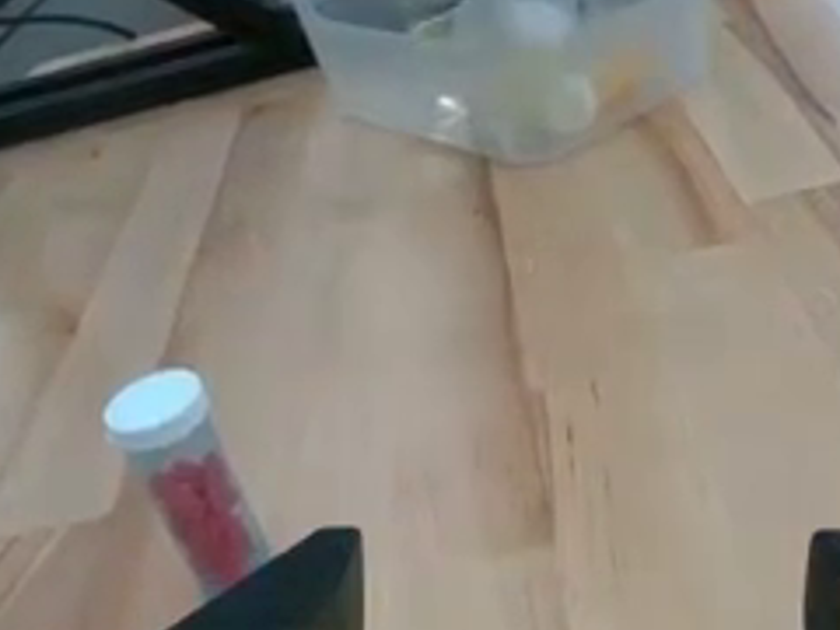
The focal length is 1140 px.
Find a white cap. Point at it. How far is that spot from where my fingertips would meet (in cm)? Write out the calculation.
Where the fingertips would meet: pixel (602, 571), depth ≈ 10.9 cm
White cap: pixel (155, 411), depth ≈ 28.6 cm
Forward = object depth - fingertip depth = 28.6 - 10.9 = 17.7 cm
Right of the fingertips ≈ -9.6 cm
Down from the fingertips ≈ -1.0 cm
Straight-line distance = √(forward² + right² + down²) = √(17.7² + (-9.6)² + (-1.0)²) = 20.2 cm
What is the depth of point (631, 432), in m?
0.333
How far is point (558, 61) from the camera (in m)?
0.473
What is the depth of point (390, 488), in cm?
33.8
